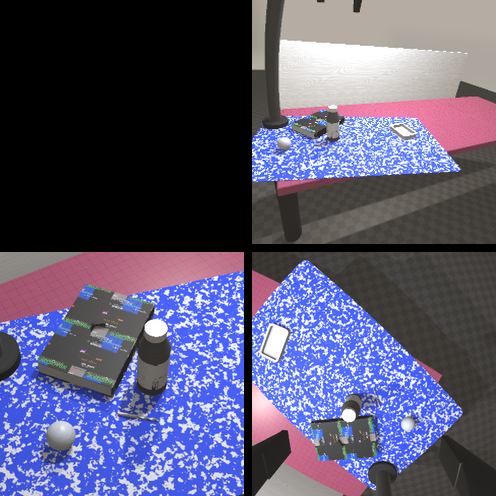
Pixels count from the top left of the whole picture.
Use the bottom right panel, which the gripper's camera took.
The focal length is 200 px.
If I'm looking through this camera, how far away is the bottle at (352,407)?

It's 0.427 meters away.

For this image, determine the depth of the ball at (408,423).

Approximately 0.503 meters.

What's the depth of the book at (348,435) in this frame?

The book at (348,435) sits about 0.517 meters away.

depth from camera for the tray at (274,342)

The camera is 0.509 meters from the tray at (274,342).

